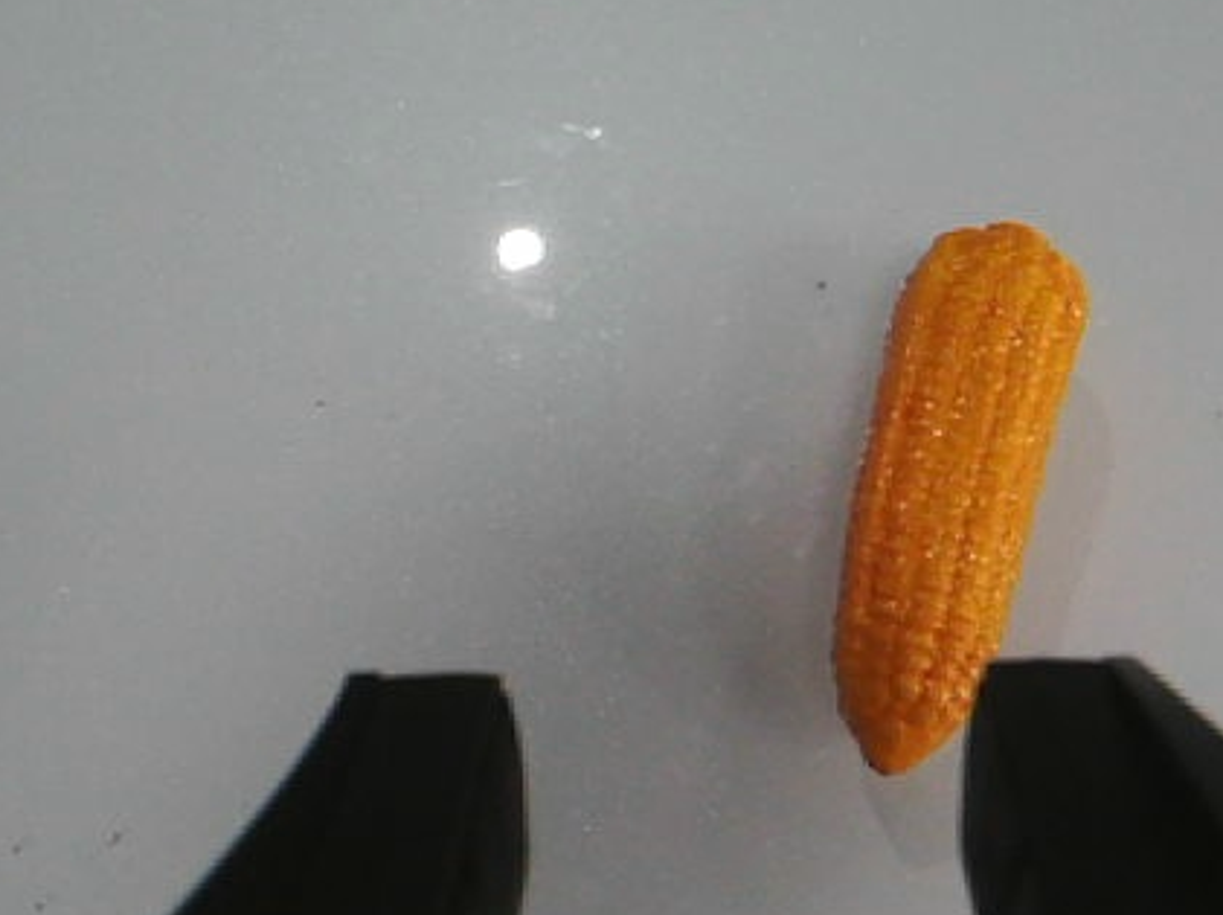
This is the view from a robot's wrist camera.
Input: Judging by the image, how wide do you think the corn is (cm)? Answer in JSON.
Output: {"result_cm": 4.2}
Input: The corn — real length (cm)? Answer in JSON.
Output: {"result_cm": 13.7}
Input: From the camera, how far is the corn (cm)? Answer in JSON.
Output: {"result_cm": 32.7}
